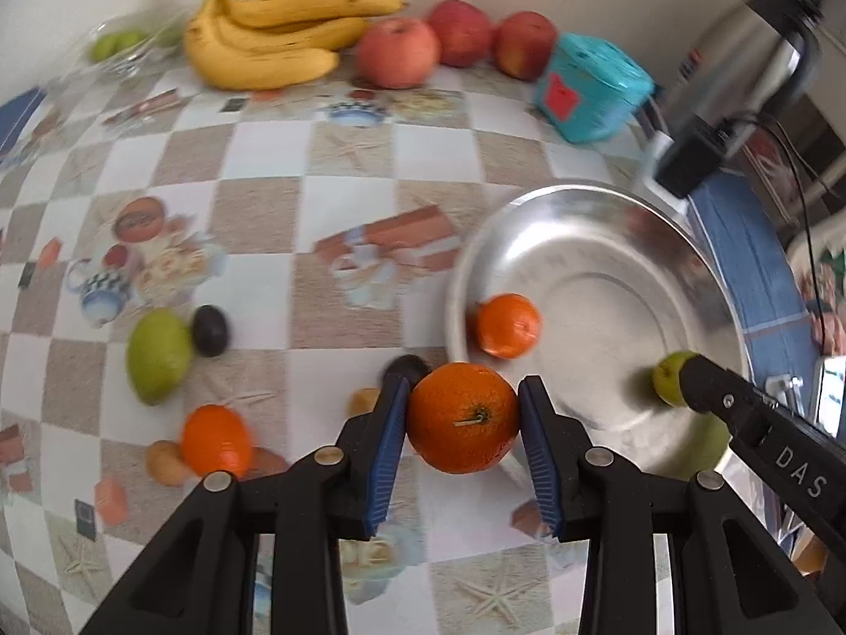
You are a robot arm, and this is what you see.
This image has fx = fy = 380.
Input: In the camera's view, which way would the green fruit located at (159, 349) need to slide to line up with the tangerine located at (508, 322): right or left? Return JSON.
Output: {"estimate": "right"}
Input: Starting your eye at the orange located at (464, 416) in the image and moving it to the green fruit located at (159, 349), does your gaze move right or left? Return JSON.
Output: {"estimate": "left"}
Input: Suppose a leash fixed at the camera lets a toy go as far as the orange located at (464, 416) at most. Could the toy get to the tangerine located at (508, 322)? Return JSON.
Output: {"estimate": "no"}
